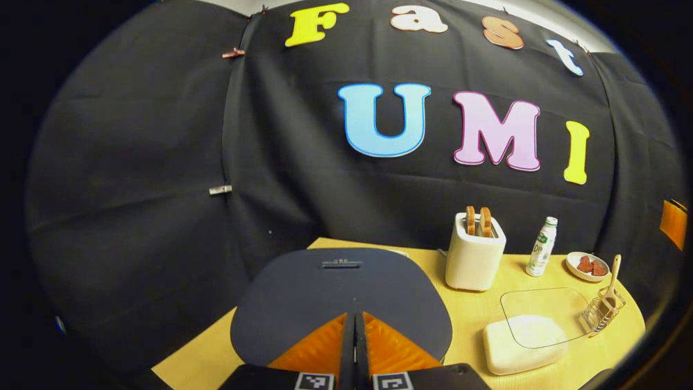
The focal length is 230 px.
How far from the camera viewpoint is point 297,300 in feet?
0.640

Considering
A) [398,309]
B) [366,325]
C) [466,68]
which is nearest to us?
[366,325]

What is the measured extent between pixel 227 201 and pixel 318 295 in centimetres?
83.9

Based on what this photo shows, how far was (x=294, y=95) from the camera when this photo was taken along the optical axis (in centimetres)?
79.2

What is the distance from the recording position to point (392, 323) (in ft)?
0.523

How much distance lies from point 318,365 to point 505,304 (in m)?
0.531

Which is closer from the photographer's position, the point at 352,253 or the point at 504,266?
the point at 352,253

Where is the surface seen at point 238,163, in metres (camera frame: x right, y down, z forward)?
(-0.477, -0.165, 0.888)

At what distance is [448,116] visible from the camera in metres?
0.680

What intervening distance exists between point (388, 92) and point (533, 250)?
0.768 metres

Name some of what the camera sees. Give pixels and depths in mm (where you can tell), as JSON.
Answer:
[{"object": "dark rice cooker", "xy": [341, 288], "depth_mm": 216}, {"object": "wire chopstick holder", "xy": [601, 309]}, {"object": "wooden spoon", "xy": [612, 279]}]

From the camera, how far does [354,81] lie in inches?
28.76

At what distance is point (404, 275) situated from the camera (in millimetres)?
238

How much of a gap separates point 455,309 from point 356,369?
452 mm

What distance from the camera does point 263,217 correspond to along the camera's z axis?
91.9 centimetres

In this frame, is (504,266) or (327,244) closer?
(504,266)

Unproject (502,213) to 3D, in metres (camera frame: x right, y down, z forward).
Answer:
(0.591, 0.067, 0.687)

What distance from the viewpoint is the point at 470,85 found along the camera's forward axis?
0.628 m
